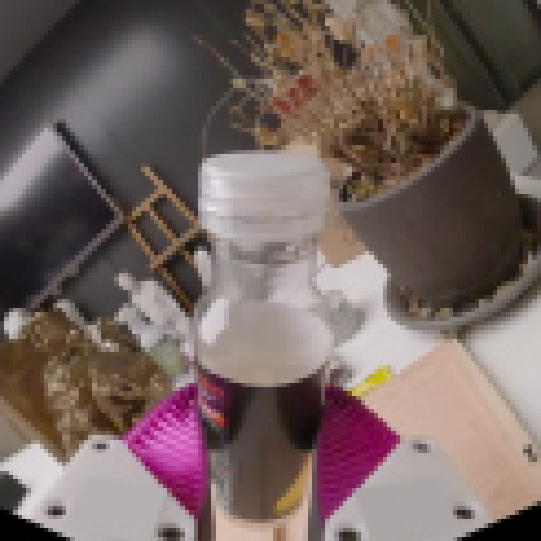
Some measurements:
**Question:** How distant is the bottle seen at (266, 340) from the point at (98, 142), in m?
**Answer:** approximately 2.674 m

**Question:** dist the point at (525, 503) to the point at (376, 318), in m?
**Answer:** approximately 0.403 m

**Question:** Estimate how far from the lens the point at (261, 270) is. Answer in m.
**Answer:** approximately 0.095 m

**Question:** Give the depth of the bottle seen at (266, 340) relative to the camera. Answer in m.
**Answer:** approximately 0.098 m

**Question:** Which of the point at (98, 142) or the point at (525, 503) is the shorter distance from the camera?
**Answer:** the point at (525, 503)

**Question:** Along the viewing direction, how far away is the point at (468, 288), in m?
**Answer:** approximately 0.422 m

